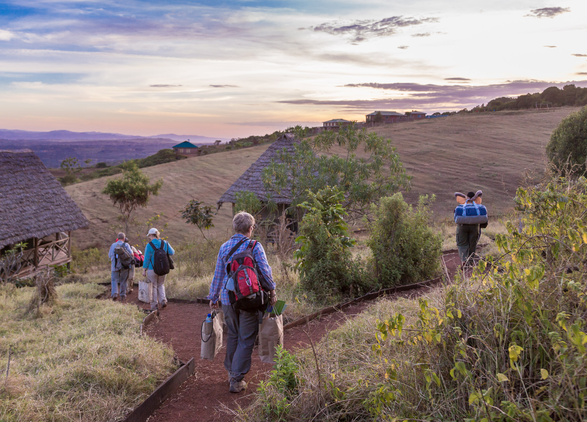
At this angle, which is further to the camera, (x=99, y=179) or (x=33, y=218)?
(x=99, y=179)

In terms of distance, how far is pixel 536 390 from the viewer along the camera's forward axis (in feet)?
7.16

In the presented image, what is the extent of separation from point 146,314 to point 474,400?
20.9 ft

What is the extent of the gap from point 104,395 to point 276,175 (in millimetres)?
9024

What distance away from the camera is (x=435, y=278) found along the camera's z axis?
7.83 metres

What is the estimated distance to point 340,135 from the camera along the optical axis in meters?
12.8

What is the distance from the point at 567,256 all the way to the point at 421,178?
3090cm

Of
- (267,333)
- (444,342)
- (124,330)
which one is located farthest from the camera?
(124,330)

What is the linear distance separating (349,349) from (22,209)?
1534 centimetres

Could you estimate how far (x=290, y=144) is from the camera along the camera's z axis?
16297 mm

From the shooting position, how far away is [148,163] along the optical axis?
48.7 meters

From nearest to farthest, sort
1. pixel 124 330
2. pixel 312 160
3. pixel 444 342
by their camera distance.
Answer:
1. pixel 444 342
2. pixel 124 330
3. pixel 312 160

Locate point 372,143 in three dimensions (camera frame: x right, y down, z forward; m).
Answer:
(2.31, -1.97, 12.22)

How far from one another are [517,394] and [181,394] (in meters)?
3.33

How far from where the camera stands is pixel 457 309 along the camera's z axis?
2.52 meters

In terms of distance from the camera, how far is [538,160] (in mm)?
34562

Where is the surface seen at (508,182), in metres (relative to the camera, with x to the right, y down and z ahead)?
(15.70, -2.10, 30.36)

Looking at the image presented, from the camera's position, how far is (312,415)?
3242 millimetres

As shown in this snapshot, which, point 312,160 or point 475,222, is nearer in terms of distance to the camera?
point 475,222

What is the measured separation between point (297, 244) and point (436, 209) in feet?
62.4

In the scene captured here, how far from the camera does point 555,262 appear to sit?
9.24 feet

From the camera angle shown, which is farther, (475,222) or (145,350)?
(475,222)

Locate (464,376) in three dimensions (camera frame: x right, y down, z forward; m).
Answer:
(1.06, 1.02, 2.57)
